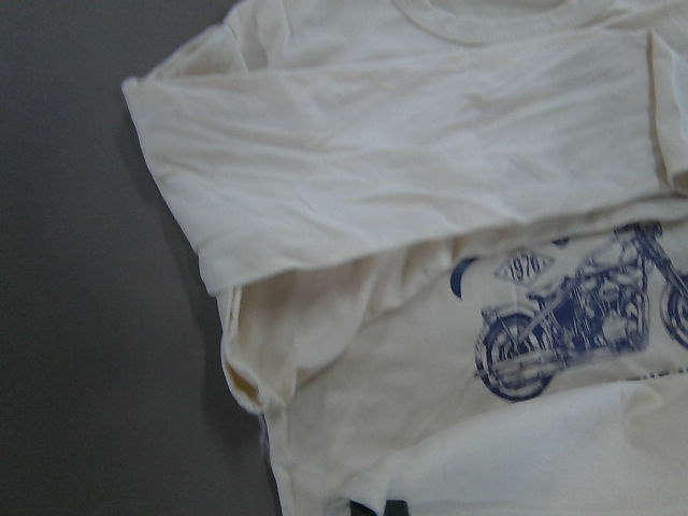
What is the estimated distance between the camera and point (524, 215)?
30.8cm

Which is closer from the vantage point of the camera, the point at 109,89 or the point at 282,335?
the point at 282,335

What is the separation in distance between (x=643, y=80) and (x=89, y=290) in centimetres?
37.4

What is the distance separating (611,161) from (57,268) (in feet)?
1.13

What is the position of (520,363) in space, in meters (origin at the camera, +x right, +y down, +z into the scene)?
(0.105, 0.061, 0.298)

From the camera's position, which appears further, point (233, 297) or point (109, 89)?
point (109, 89)

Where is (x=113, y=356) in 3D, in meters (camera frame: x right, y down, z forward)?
(-0.130, 0.054, 0.282)

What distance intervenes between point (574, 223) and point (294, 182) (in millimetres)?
177

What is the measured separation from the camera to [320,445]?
0.909 feet

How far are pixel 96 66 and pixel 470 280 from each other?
0.26m

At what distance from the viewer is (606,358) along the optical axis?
0.30 metres

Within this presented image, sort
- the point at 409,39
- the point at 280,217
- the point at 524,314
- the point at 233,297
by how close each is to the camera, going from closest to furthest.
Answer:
1. the point at 233,297
2. the point at 280,217
3. the point at 524,314
4. the point at 409,39

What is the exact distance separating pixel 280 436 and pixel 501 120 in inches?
9.27

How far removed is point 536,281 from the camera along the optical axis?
30.7 centimetres

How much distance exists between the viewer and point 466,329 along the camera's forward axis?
0.30m

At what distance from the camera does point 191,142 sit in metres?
0.29

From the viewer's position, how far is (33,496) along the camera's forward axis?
26.7 cm

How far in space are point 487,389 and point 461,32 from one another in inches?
8.97

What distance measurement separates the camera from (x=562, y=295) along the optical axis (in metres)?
0.31

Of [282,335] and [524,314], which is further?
[524,314]

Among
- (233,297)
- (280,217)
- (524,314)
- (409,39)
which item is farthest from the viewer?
(409,39)

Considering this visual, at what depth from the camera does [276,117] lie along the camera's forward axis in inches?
12.10

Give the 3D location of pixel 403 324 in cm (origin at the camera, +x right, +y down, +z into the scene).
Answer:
(3.5, 3.7, 29.6)
